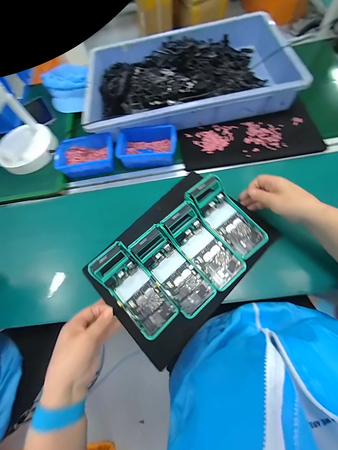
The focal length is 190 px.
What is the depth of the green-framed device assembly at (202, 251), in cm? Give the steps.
Edge pixels: (171, 212), (234, 281)
Real span ≈ 17.6 cm
Span in the image = √((234 − 171)² + (281 − 212)²) = 93 px
Depth = focal length × real span / span in the image = 190 × 17.6 / 93 = 36.0 cm
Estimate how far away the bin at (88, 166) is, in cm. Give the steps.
Edge pixels: (53, 162), (113, 151)
Real span ≈ 16.6 cm
Span in the image = √((113 − 53)² + (162 − 151)²) = 61 px
Depth = focal length × real span / span in the image = 190 × 16.6 / 61 = 51.7 cm
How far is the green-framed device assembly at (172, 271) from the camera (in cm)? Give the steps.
Edge pixels: (142, 234), (204, 306)
Real span ≈ 18.1 cm
Span in the image = √((204 − 142)² + (306 − 234)²) = 95 px
Depth = focal length × real span / span in the image = 190 × 18.1 / 95 = 36.2 cm
